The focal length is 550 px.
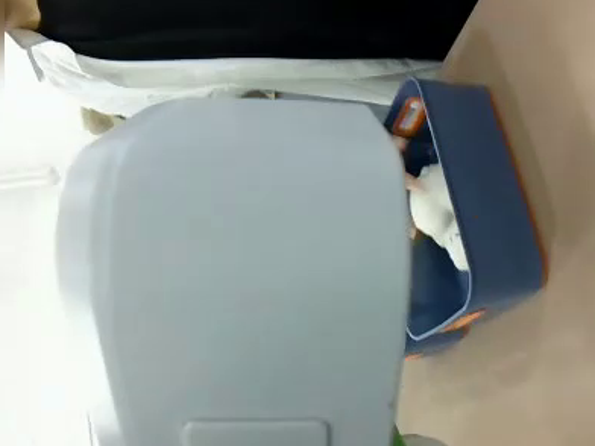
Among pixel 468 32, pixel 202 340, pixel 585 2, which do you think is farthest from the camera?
pixel 468 32

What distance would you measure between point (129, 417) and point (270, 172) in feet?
0.131

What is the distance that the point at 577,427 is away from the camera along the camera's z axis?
491 millimetres

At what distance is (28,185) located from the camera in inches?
156.49

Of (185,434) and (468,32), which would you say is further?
(468,32)

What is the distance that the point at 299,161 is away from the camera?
0.075 meters

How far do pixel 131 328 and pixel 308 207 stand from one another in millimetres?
28

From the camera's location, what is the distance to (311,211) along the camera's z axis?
0.071 m

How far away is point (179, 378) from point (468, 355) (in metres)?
0.760

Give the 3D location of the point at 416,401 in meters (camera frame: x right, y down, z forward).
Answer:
(0.225, 0.335, 0.983)

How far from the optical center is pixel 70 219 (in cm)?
7.1

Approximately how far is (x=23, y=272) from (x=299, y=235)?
13.692ft

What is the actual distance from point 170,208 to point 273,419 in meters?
0.033

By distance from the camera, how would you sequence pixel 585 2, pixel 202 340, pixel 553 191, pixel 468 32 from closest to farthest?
pixel 202 340, pixel 585 2, pixel 553 191, pixel 468 32

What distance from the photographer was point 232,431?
7.4 cm

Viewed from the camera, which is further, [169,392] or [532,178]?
[532,178]

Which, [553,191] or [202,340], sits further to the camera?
[553,191]

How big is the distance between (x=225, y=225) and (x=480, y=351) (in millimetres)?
726

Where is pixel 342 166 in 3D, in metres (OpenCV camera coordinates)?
(0.006, -0.008, 0.075)

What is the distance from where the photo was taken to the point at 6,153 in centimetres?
375.9

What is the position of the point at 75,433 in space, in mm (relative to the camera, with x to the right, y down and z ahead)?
(-1540, 1428, 3381)

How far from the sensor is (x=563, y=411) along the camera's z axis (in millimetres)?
516

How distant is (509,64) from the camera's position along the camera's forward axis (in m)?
0.604
